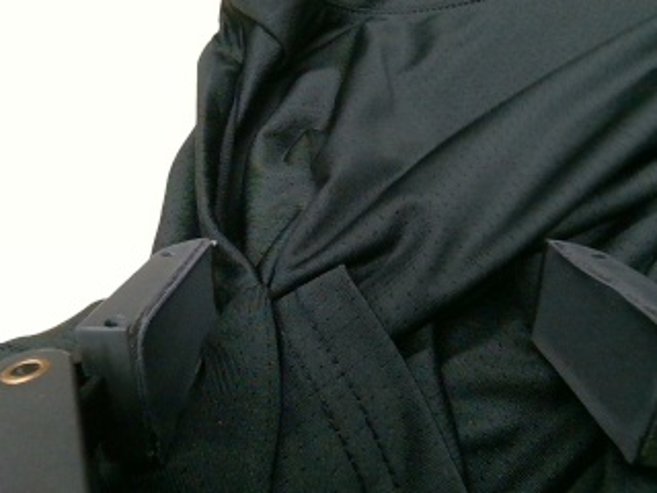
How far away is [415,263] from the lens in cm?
10.8

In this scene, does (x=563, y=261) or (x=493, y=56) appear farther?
(x=493, y=56)

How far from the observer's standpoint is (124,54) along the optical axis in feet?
0.59

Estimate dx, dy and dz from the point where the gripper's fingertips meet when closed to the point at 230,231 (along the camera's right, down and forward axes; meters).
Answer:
(-0.039, -0.012, 0.011)

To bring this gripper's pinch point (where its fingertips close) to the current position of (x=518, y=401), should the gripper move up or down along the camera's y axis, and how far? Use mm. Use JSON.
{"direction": "down", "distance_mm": 25}

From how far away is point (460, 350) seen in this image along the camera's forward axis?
100 millimetres

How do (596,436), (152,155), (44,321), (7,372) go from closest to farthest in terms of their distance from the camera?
(7,372), (596,436), (44,321), (152,155)

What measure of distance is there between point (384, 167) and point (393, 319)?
0.162ft

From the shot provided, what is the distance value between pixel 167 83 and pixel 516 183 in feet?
0.43

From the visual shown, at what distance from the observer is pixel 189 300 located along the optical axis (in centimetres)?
8.4

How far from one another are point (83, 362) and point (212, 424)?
0.03m

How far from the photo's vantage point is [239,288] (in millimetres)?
105

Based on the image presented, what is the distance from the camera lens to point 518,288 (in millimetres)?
108

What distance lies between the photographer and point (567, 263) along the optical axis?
8.7 cm

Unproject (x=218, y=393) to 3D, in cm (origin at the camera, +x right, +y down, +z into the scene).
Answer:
(-2.1, 2.9, 8.7)

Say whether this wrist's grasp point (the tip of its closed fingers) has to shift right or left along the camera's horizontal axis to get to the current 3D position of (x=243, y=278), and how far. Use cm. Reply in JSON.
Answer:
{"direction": "left", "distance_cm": 3.2}

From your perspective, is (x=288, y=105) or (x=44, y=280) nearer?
(x=44, y=280)

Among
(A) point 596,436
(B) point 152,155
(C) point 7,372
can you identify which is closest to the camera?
(C) point 7,372

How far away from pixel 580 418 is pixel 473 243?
0.142 ft

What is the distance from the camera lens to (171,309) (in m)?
0.08

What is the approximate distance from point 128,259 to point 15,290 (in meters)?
0.04

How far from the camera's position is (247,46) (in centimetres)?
16.6

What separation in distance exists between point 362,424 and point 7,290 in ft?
0.37

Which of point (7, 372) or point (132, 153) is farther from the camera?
point (132, 153)

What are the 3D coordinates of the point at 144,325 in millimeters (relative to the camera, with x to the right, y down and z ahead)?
(-27, 12, 67)

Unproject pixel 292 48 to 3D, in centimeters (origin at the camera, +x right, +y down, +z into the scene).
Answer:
(-1.4, -7.5, 17.0)

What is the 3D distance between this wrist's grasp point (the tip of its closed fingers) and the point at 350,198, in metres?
0.02
